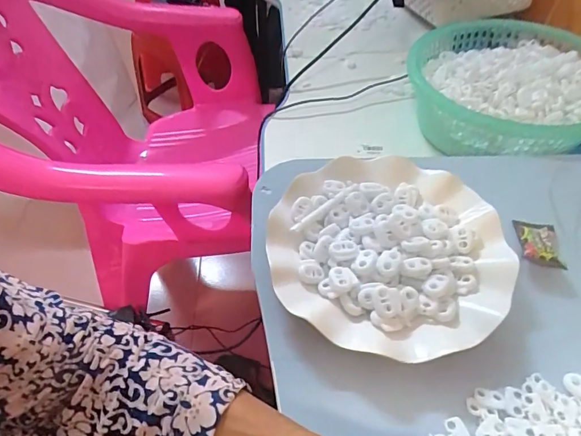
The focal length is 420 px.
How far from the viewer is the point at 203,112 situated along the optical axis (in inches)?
41.01

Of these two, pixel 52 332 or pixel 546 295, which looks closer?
pixel 52 332

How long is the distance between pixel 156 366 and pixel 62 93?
75.5 centimetres

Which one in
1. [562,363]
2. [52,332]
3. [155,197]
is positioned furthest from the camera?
[155,197]

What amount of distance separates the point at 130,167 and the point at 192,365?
0.381 m

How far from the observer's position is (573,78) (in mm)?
508

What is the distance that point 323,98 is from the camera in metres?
0.636

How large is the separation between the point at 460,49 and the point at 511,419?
1.573 ft

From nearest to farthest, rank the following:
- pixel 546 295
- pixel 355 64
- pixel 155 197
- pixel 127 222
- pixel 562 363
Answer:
pixel 562 363, pixel 546 295, pixel 155 197, pixel 355 64, pixel 127 222

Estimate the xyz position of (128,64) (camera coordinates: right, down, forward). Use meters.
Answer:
(-0.598, -0.566, 1.500)

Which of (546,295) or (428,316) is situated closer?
(428,316)

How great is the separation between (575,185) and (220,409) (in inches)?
14.47

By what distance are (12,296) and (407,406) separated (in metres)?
0.253

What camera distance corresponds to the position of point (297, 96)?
0.636 m

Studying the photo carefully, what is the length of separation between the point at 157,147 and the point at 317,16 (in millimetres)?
535

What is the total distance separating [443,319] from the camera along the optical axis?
0.963ft

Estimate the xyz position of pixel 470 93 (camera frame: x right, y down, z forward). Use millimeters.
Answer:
(216, -150, 513)

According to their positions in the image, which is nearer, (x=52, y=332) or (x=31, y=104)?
(x=52, y=332)

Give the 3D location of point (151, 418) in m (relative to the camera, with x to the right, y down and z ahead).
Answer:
(-0.083, 0.119, 0.243)

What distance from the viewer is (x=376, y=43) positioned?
2.417 ft

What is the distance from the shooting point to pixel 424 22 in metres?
0.770

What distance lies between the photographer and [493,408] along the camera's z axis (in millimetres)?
273

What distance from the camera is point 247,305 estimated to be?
48.87 inches
